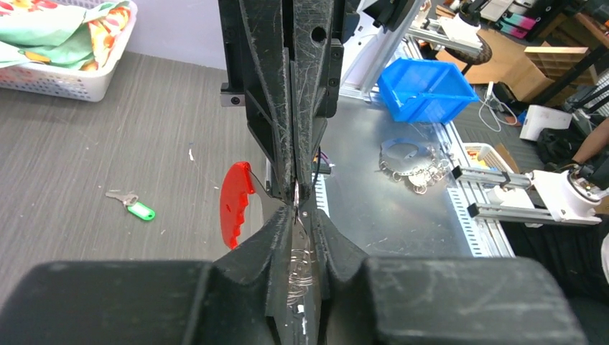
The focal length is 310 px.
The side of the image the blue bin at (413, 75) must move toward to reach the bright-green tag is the left.
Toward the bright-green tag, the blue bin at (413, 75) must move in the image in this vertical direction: down.
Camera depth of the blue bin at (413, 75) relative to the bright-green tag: farther.
